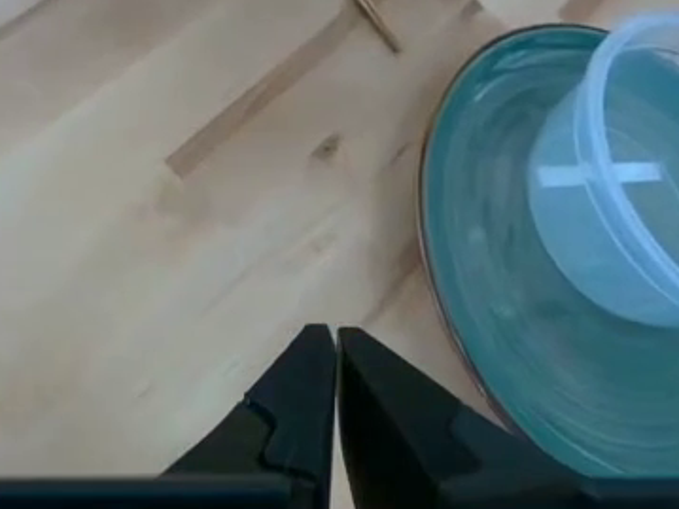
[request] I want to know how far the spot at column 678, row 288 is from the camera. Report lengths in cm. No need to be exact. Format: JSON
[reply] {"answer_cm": 26}
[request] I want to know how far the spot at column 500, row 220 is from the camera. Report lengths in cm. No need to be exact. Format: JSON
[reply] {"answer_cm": 32}
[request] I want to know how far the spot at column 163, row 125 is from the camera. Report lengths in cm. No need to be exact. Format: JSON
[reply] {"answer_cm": 27}
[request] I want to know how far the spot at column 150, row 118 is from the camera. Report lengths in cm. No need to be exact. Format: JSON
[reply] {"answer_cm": 27}
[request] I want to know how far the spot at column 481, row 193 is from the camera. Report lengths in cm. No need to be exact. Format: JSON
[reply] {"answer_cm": 32}
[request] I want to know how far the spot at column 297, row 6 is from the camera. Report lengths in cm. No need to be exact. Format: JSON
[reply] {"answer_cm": 32}
